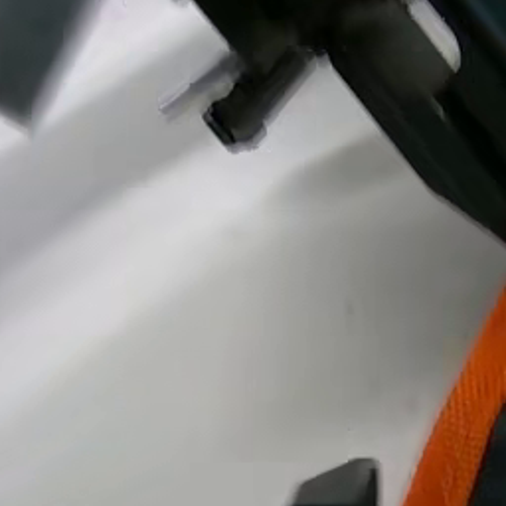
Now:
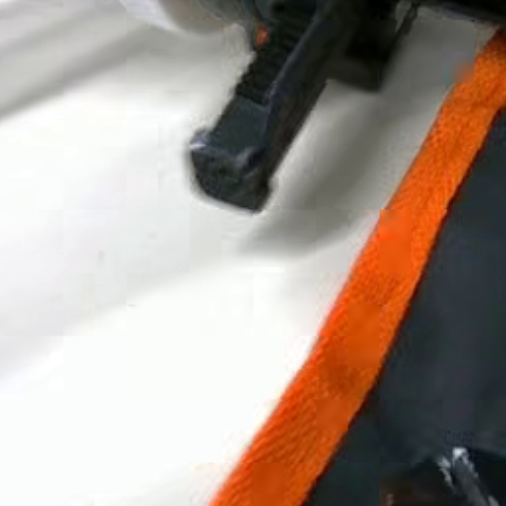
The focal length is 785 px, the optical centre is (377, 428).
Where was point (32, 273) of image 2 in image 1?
[145, 474]
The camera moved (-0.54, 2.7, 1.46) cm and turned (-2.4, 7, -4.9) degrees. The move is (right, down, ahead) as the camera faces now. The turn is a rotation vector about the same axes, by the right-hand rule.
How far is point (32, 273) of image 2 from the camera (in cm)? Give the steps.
In image 1: (145, 474)
Lens distortion: small
Without the rotation = (145, 474) rotated by (2.4, -7, 4.9) degrees = (35, 417)
Disparity in y = 417 - 273 = 144 px
Pixels from centre = 417 - 428 = -11 px
Depth = (focal length × move down - pixels from centre × move ahead) / disparity = (785 × 2.7 - (-11) × 1.46) / 144 = (2119.5 - (-16.06)) / 144 = 2135.56 / 144 = 14.8 cm
